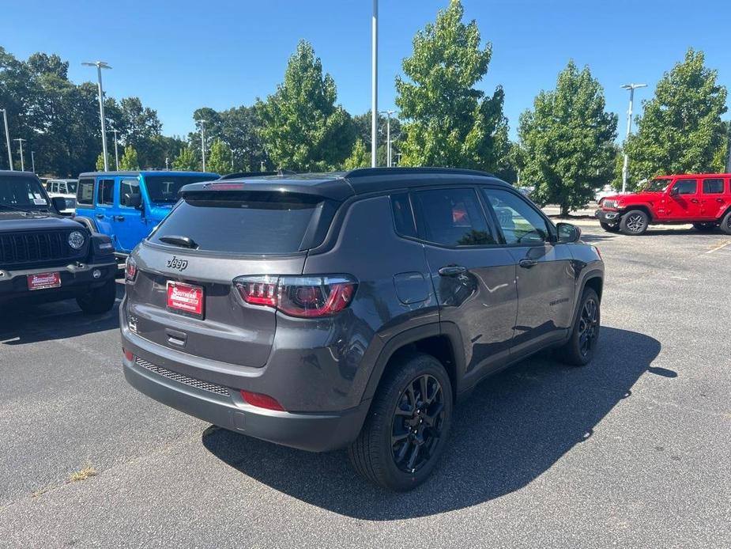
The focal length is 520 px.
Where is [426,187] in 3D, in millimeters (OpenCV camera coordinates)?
(383, -544, 3285)

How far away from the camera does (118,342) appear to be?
5.69m

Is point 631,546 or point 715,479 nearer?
point 631,546

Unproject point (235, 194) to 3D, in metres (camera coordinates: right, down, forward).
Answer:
(-0.74, -0.46, 2.98)

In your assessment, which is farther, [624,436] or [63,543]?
[624,436]

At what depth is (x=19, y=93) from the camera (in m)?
72.2

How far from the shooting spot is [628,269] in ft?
36.9

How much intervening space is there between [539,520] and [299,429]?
4.31 ft

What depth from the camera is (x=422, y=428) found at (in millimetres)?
3020

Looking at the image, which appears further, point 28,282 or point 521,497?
point 28,282

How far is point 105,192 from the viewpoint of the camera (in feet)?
32.4

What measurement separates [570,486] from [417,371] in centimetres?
111

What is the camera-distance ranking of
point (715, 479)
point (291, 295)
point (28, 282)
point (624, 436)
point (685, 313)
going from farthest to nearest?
point (685, 313) > point (28, 282) > point (624, 436) > point (715, 479) > point (291, 295)

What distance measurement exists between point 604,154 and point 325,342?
24812mm

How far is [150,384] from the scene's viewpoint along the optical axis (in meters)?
2.96

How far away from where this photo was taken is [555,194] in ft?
80.4

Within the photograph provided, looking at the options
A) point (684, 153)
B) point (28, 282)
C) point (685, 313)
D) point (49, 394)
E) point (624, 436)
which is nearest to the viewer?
point (624, 436)

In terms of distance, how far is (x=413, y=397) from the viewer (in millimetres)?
2934

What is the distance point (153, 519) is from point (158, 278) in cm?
126

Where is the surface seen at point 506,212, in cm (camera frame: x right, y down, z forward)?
(107, -47, 397)

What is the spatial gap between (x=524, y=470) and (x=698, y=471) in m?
1.04

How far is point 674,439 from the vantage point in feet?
11.6

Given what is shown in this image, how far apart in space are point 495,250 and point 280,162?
58.7ft
